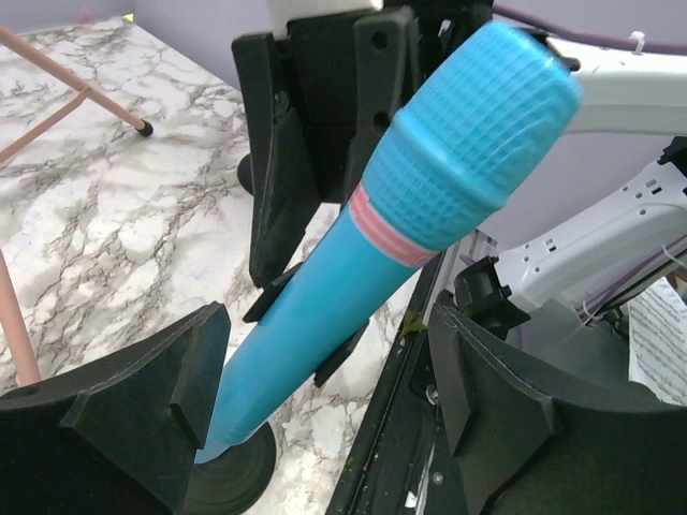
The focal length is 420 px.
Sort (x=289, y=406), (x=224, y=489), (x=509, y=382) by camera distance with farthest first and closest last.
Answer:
(x=289, y=406), (x=224, y=489), (x=509, y=382)

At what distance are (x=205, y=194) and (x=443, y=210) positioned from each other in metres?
0.51

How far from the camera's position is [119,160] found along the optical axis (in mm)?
556

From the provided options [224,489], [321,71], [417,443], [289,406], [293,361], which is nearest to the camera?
[293,361]

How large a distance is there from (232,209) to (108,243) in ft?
0.55

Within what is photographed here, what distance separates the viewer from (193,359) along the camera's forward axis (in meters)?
0.12

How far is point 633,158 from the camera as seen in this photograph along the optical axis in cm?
63.6

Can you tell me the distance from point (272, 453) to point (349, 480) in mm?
85

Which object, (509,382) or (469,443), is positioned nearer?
(509,382)

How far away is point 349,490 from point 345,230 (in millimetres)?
359

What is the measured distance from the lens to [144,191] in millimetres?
541

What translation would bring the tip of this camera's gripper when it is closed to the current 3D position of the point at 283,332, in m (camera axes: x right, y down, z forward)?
(-0.018, 0.009, 0.019)

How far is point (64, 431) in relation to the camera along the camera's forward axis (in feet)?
0.21

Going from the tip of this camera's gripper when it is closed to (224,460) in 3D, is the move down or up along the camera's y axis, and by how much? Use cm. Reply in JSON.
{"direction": "down", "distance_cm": 16.0}

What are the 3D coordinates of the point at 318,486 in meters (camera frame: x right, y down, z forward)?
(-0.028, 0.217, 0.405)

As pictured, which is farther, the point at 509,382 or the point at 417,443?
the point at 417,443

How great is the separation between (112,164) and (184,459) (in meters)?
0.54

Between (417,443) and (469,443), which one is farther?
(417,443)

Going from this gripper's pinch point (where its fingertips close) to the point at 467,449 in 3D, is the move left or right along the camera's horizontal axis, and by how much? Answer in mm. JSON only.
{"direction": "right", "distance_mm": 38}

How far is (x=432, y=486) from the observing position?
45.3 centimetres

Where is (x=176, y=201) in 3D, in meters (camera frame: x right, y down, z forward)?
(-0.225, -0.081, 0.554)

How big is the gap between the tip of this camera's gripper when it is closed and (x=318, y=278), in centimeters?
1.5

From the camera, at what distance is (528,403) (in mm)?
72

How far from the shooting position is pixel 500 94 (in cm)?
11.5

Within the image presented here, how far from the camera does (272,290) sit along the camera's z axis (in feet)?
0.57

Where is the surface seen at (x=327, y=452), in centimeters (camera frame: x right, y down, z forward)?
(-2.0, 19.5, 43.1)

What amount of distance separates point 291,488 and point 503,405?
0.37 m
